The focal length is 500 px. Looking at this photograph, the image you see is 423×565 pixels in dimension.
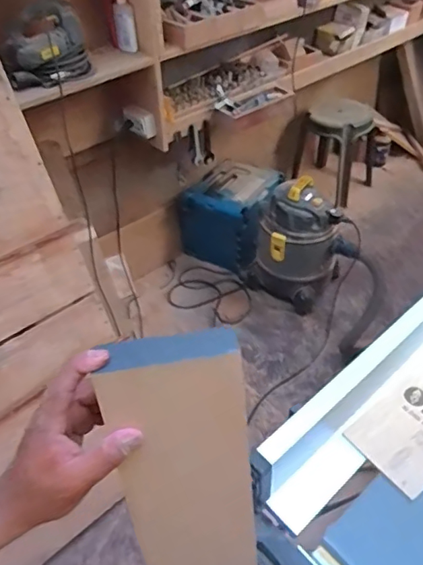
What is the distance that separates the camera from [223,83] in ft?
5.600

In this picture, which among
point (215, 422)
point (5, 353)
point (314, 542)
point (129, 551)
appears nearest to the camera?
point (215, 422)

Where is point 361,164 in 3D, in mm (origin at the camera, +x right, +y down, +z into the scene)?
(770, -607, 2537)

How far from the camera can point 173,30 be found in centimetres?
138.9

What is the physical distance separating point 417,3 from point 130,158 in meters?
1.531

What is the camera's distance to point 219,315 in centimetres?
202.8

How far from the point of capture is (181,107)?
1.657 meters

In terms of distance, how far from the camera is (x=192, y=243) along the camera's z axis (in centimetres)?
218.0

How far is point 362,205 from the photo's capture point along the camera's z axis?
250.5 centimetres

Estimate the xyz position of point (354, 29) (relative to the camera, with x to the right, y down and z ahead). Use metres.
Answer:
(0.589, -1.041, 1.989)

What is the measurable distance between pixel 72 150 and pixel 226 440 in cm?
135.0

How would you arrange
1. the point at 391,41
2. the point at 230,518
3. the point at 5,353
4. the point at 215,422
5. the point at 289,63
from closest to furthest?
the point at 215,422, the point at 230,518, the point at 5,353, the point at 289,63, the point at 391,41

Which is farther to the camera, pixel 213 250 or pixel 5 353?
pixel 213 250

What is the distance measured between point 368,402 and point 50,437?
1.571ft

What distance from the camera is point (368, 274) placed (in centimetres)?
189.3

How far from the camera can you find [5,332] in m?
1.187

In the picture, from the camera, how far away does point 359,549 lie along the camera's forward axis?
1.911 feet

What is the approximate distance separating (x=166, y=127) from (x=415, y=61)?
5.361 feet

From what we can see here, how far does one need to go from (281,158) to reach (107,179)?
89.3cm

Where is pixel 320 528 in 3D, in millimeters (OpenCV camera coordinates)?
(128, 284, 606)

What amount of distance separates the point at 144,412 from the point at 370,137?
238.6 cm

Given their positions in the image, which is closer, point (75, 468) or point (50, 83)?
point (75, 468)

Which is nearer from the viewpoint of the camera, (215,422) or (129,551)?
(215,422)
